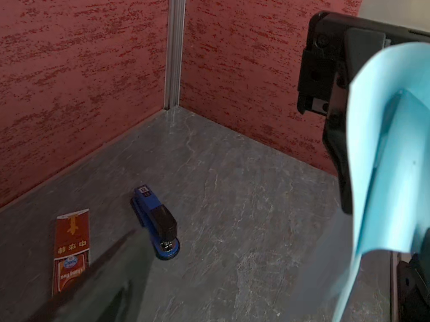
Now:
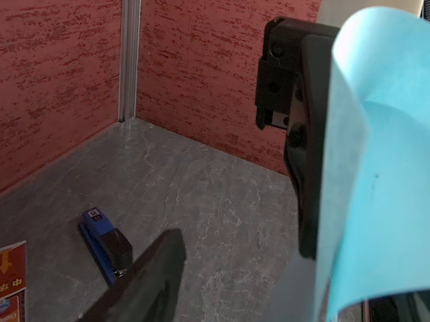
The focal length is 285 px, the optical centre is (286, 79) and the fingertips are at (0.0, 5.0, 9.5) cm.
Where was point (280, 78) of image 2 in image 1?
[323, 67]
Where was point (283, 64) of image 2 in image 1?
[326, 54]
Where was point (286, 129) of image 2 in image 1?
[325, 114]
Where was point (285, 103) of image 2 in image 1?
[326, 90]
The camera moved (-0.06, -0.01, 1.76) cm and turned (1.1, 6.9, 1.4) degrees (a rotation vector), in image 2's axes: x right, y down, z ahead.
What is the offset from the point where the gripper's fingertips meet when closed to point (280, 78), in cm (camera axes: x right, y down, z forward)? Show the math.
Same point in image 1: (323, 67)
Lens distortion: small
With the camera's turn undone = (323, 67) rotated by (-1.1, -6.9, -1.4) degrees = (288, 72)
Shift in x = 288 - 280 = 8 px, too small to triangulate
Estimated depth ≈ 15.3 cm
Right of the camera = (x - centre x) · depth / focal length = (280 - 286) · 15.3 / 285 = -0.3 cm
Down from the camera = (y - centre y) · depth / focal length = (78 - 79) · 15.3 / 285 = -0.1 cm
From the fingertips = (right, down, depth) - fingertips = (-0.3, -0.1, 15.3) - (0.0, 5.0, 9.5) = (-0.3, -5.1, 5.8) cm
Is that point where the fingertips would close? no
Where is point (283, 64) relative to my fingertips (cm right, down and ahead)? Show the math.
Same point in image 1: (326, 54)
Lens distortion: small
With the camera's turn undone = (326, 54) rotated by (-1.1, -6.9, -1.4) degrees = (291, 59)
Shift in x = 291 - 283 = 8 px, too small to triangulate
Estimated depth ≈ 14.8 cm
Right of the camera = (x - centre x) · depth / focal length = (283 - 286) · 14.8 / 285 = -0.2 cm
Down from the camera = (y - centre y) · depth / focal length = (64 - 79) · 14.8 / 285 = -0.8 cm
From the fingertips = (right, down, depth) - fingertips = (-0.2, -0.8, 14.8) - (0.0, 5.0, 9.5) = (-0.2, -5.8, 5.3) cm
Is that point where the fingertips would close? no
